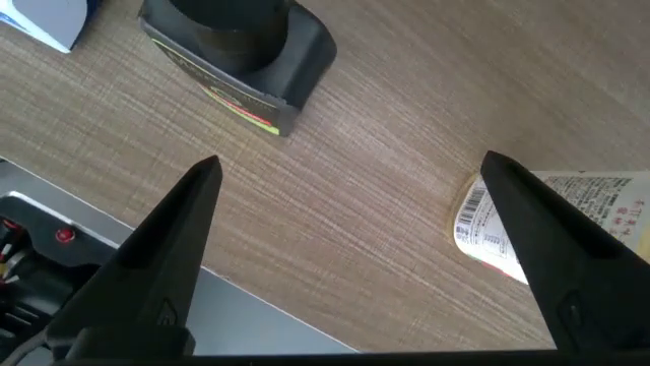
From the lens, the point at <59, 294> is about 67 cm away.
